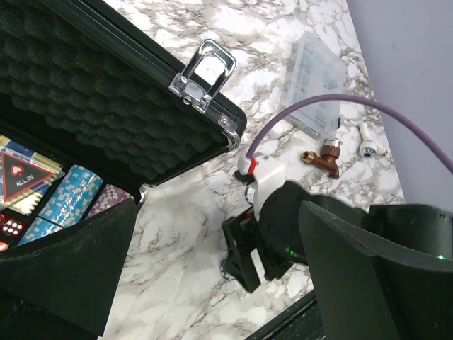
Input: How much left-right adjustment before the fingers are lined up with the case seen at <95, 97>?
Output: Roughly 10.9 centimeters to the left for the case seen at <95, 97>.
Input: Report the distance the case seen at <95, 97> lies ahead of the fingertips along the gripper's heading.
Output: 12.1 centimeters more.
